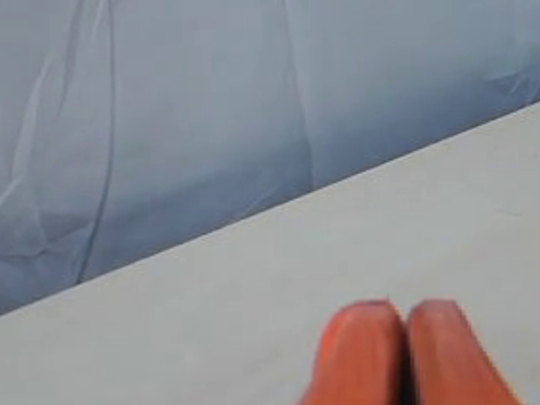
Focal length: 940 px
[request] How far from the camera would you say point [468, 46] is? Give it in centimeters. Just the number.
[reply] 91.9
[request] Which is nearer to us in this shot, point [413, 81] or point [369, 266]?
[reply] point [369, 266]
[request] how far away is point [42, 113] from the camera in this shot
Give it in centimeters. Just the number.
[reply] 77.0
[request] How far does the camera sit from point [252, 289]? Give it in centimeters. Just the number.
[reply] 73.8
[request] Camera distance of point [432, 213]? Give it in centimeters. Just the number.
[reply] 79.1
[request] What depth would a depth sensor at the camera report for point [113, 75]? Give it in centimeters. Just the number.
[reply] 77.9
